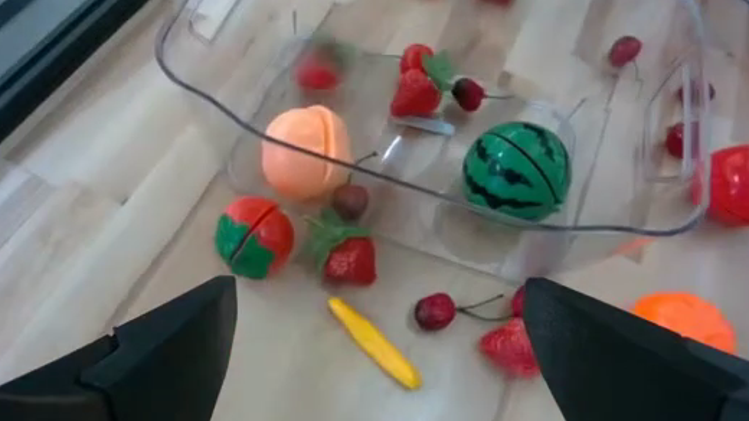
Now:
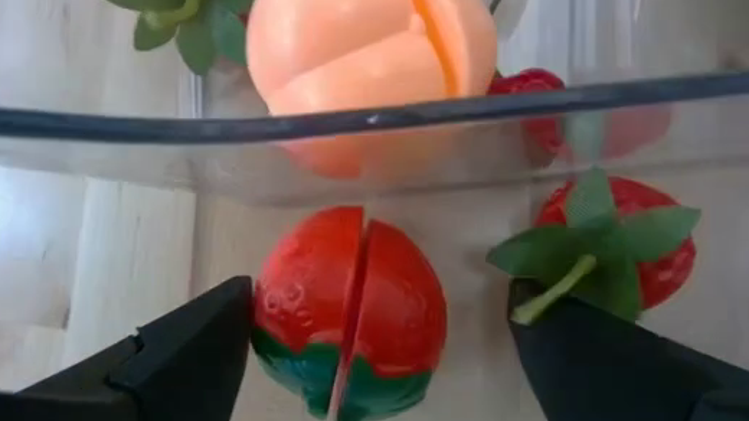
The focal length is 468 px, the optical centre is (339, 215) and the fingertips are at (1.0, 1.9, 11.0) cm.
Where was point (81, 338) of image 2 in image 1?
[127, 213]
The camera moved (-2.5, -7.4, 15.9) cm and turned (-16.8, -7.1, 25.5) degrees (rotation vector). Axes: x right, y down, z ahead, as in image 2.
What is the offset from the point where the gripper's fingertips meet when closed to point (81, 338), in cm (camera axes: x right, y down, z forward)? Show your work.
Match in image 1: (127, 213)
Lens distortion: small
With the camera's turn undone = (127, 213) rotated by (16.8, 7.1, -25.5) degrees = (179, 158)
Disparity in y = 158 − 338 = -180 px
Pixels from centre = 158 − 215 = -57 px
Depth = (focal length × move down − pixels from centre × move ahead) ÷ disparity = (468 × (-7.4) − (-57) × 15.9) ÷ (-180) = (-3463.2 − (-906.3)) ÷ (-180) = -2556.9 ÷ (-180) = 14.2 cm
Right of the camera = (x − centre x) × depth ÷ focal length = (81 − 339) × 14.2 ÷ 468 = -7.8 cm
Down from the camera = (y − centre y) × depth ÷ focal length = (338 − 215) × 14.2 ÷ 468 = 3.7 cm
From the fingertips = (right, down, depth) − fingertips = (-7.8, 3.7, 14.2) − (1.0, 1.9, 11.0) = (-8.8, 1.8, 3.2) cm
Between the fingers? no
